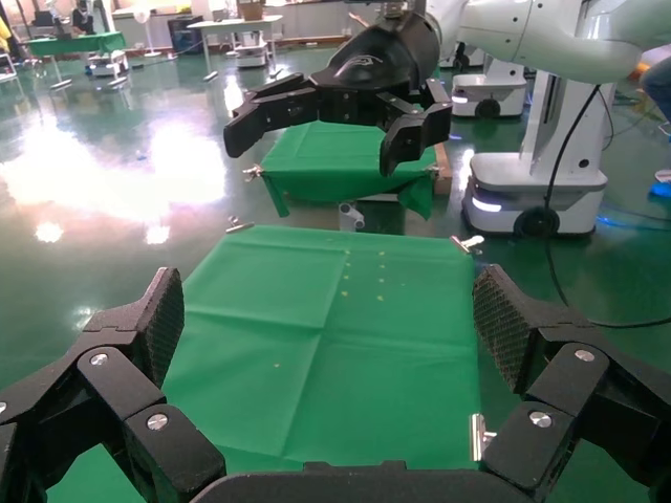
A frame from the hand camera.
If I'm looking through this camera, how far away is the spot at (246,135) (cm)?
31.2 cm
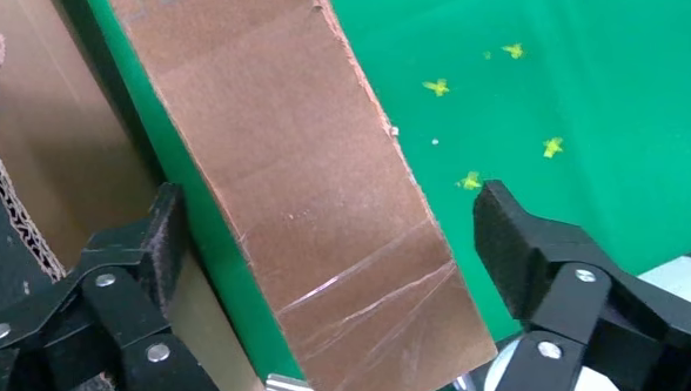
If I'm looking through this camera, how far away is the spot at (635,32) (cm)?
40.7 cm
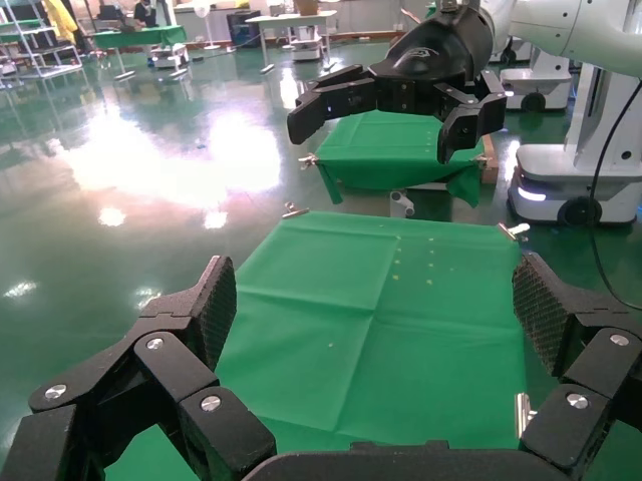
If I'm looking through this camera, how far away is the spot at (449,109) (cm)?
29.6 cm
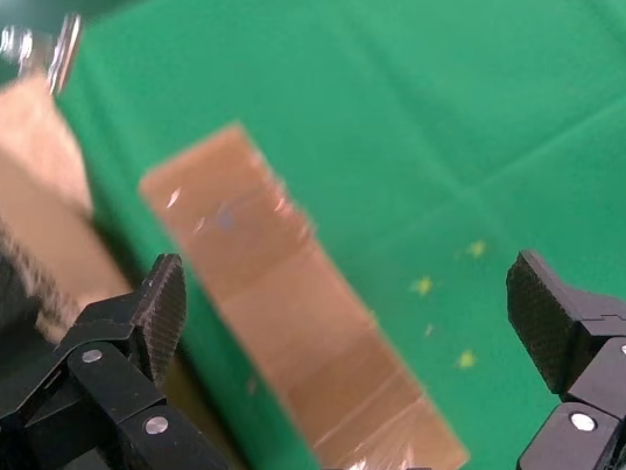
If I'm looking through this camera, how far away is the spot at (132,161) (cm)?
44.5 cm
